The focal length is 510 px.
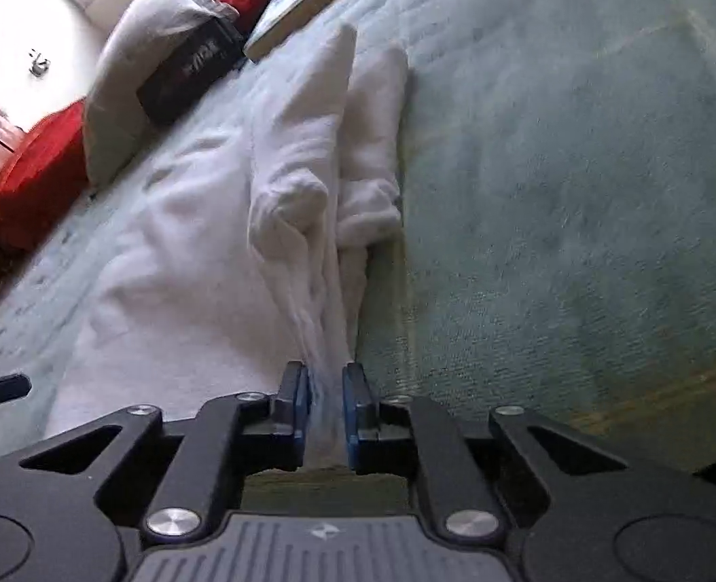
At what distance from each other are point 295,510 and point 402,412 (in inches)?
3.32

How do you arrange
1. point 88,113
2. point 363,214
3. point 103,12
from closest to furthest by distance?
1. point 363,214
2. point 88,113
3. point 103,12

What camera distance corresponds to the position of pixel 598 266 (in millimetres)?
147

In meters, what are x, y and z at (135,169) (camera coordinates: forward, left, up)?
(0.728, 0.350, 0.189)

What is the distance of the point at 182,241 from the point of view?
0.26 meters

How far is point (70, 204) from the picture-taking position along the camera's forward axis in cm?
108.0

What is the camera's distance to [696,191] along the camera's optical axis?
0.13 metres

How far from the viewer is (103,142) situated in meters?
0.84

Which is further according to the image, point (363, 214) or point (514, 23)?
point (514, 23)

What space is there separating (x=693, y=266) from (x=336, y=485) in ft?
0.42

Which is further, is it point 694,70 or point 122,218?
point 122,218

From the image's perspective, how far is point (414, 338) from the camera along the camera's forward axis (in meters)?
0.18

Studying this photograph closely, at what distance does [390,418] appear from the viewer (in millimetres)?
102

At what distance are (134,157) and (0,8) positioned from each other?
80.45 inches

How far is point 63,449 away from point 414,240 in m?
0.16

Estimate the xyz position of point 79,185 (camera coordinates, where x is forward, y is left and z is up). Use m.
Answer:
(1.051, 0.656, 0.245)

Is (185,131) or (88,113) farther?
(88,113)

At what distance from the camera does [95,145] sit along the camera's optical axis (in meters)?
0.85

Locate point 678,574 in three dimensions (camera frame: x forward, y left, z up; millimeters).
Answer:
(46, -40, -35)

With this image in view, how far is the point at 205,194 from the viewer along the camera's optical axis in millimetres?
272

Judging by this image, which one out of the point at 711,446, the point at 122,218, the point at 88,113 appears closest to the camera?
the point at 711,446

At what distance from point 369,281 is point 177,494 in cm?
14.8

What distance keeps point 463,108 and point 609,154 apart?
8.8cm
